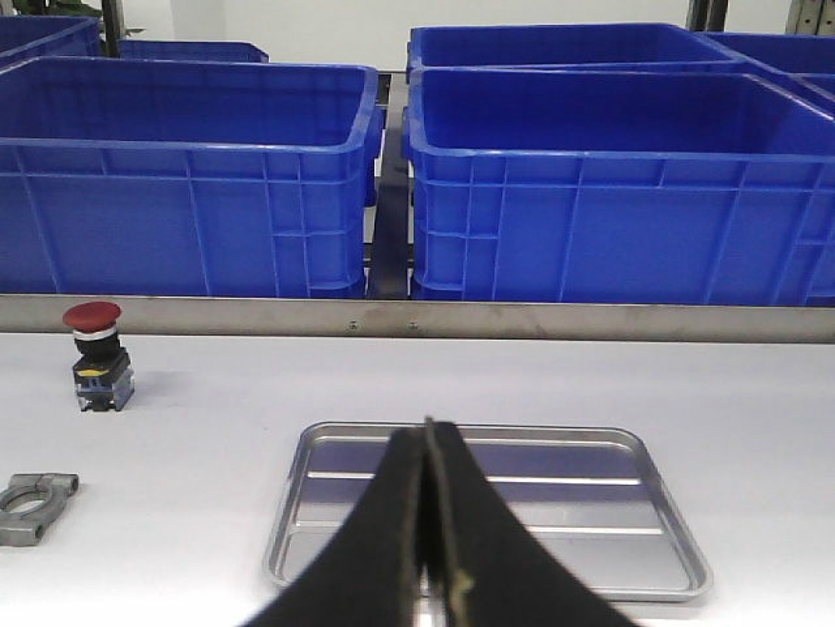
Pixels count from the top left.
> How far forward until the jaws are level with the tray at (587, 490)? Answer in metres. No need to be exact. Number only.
0.24
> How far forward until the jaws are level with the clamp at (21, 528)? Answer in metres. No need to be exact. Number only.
0.19
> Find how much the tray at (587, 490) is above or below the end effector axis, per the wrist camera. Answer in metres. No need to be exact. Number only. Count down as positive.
+0.19
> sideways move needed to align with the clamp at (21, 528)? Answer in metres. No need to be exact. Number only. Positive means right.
-0.22
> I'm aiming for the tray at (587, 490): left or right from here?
right
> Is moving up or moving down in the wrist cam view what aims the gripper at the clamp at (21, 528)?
down
